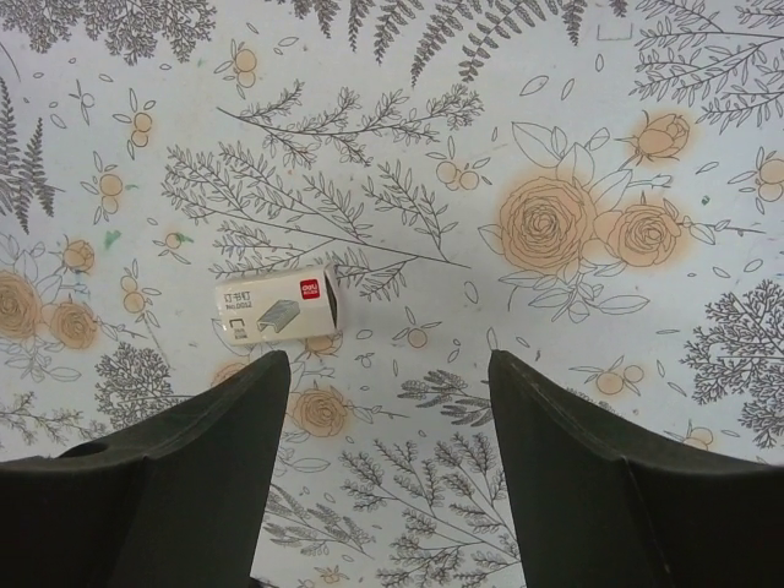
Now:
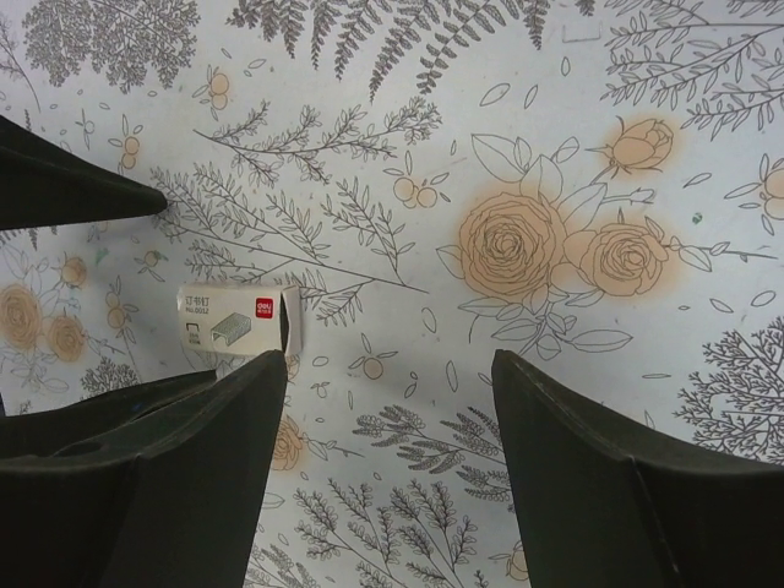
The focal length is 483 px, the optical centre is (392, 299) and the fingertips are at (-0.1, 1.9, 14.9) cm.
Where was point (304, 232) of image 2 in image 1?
[345, 212]
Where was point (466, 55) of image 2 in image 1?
[507, 47]
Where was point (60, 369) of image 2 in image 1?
[69, 357]
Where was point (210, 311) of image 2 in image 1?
[253, 304]
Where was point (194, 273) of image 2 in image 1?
[224, 255]
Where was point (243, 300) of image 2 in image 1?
[286, 286]
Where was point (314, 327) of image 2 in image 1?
[357, 303]
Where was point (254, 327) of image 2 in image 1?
[302, 309]
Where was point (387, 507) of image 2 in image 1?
[432, 459]
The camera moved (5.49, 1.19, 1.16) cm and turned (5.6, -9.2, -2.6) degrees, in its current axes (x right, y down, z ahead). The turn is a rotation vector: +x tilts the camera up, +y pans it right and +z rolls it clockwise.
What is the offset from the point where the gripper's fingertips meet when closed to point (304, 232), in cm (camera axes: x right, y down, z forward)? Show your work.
In image 1: (345, 212)
Lens distortion: small
Without the rotation = (345, 212) rotated by (-5.6, 9.2, 2.6) degrees = (426, 260)
Disparity in x = 426 − 304 = 122 px
Pixels from centre = 426 − 392 = 34 px
Depth = (focal length × move right − pixels from centre × move ahead) ÷ disparity = (483 × 5.49 − 34 × 1.16) ÷ 122 = (2651.67 − 39.44) ÷ 122 = 2612.23 ÷ 122 = 21.4 cm
Right of the camera = (x − centre x) × depth ÷ focal length = (304 − 392) × 21.4 ÷ 483 = -3.9 cm
Down from the camera = (y − centre y) × depth ÷ focal length = (232 − 299) × 21.4 ÷ 483 = -3.0 cm
Offset = (right, down, depth) − fingertips = (-3.9, -3.0, 21.4) − (-0.1, 1.9, 14.9) = (-3.8, -4.9, 6.5) cm
If I closed now, would that point be between the fingertips? no
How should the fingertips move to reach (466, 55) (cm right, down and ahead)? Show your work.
In image 1: (507, 47)
Lens distortion: small
Without the rotation = (507, 47) rotated by (-5.6, 9.2, 2.6) degrees = (596, 100)
Disparity in x = 596 − 466 = 130 px
Pixels from centre = 596 − 392 = 204 px
Depth = (focal length × move right − pixels from centre × move ahead) ÷ disparity = (483 × 5.49 − 204 × 1.16) ÷ 130 = (2651.67 − 236.64) ÷ 130 = 2415.03 ÷ 130 = 18.6 cm
Right of the camera = (x − centre x) × depth ÷ focal length = (466 − 392) × 18.6 ÷ 483 = 2.8 cm
Down from the camera = (y − centre y) × depth ÷ focal length = (55 − 299) × 18.6 ÷ 483 = -9.4 cm
Offset = (right, down, depth) − fingertips = (2.8, -9.4, 18.6) − (-0.1, 1.9, 14.9) = (2.9, -11.3, 3.7) cm
If I closed now, would that point be between the fingertips? no
